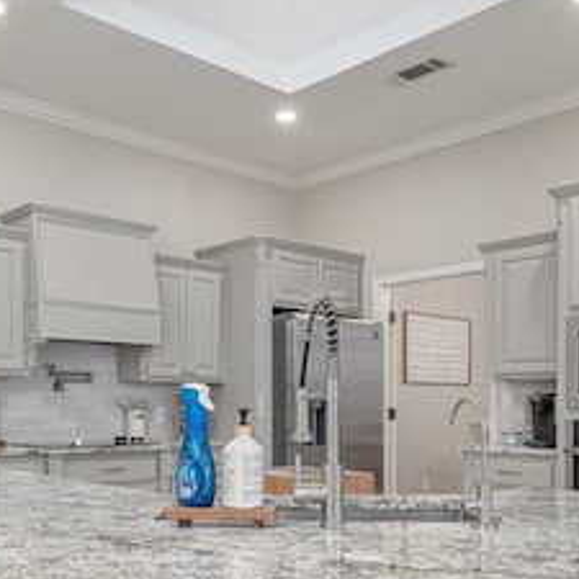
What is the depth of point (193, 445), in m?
1.51
